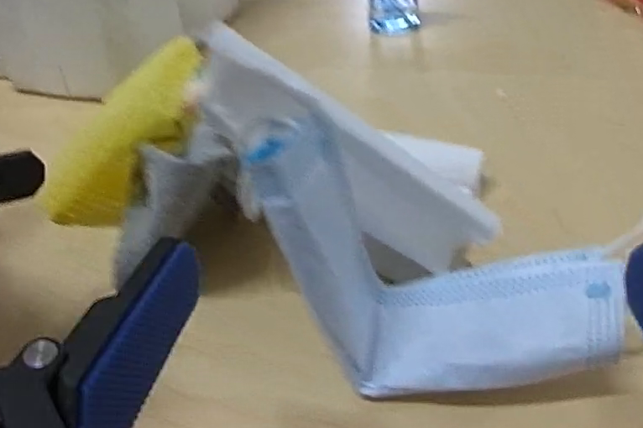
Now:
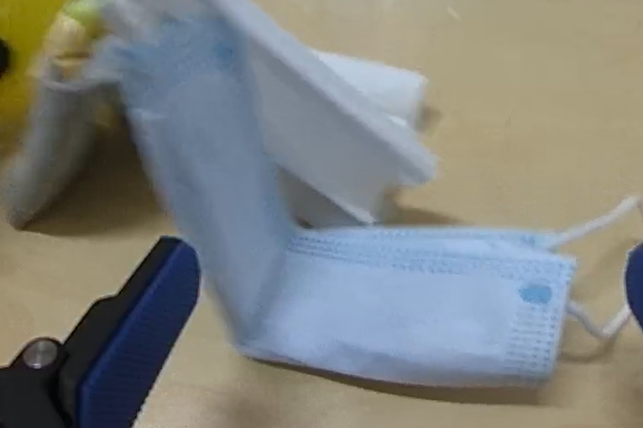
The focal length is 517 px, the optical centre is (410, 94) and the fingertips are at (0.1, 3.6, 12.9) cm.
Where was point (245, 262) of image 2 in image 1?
[356, 316]
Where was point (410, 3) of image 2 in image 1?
[461, 85]
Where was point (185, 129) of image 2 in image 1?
[304, 213]
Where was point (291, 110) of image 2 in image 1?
[374, 187]
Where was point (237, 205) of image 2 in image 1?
[343, 265]
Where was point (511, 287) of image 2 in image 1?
[578, 290]
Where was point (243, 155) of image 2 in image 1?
[345, 229]
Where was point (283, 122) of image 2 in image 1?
[368, 197]
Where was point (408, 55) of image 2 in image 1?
[465, 133]
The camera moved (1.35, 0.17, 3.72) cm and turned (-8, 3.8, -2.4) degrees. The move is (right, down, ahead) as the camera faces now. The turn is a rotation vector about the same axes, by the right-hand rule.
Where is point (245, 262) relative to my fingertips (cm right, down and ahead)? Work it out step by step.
Match in image 1: (356, 316)
Lens distortion: too large to triangulate
Depth by eye ≈ 14.1 cm
Right of the camera ≈ -4.9 cm
Down from the camera ≈ 4.9 cm
From the fingertips = (right, down, depth) − fingertips = (-4.9, 4.9, 14.1) − (0.1, 3.6, 12.9) = (-5.0, 1.3, 1.2) cm
Is that point where the fingertips would close? maybe
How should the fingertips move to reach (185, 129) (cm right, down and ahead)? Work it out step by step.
Match in image 1: (304, 213)
Lens distortion: too large to triangulate
Depth by eye ≈ 12.1 cm
Right of the camera ≈ -5.7 cm
Down from the camera ≈ 0.9 cm
From the fingertips = (right, down, depth) − fingertips = (-5.7, 0.9, 12.1) − (0.1, 3.6, 12.9) = (-5.8, -2.7, -0.8) cm
Is that point where the fingertips would close? no
